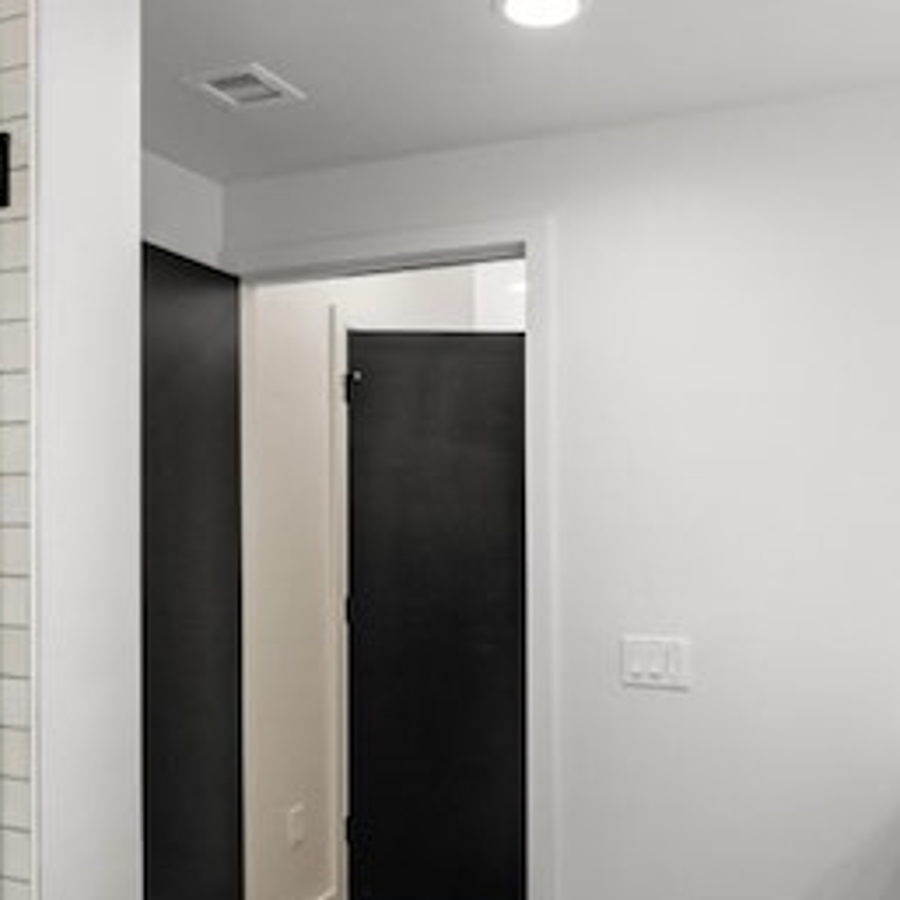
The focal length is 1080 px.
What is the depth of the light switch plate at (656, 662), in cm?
258.3
